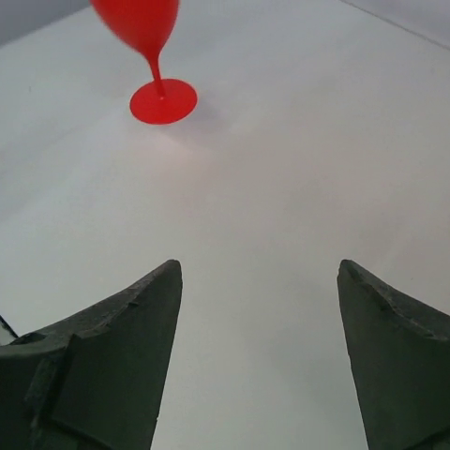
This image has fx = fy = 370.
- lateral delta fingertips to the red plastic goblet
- left by 11.2cm
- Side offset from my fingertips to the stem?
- left by 12.0cm
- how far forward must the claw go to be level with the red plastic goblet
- 28.7cm
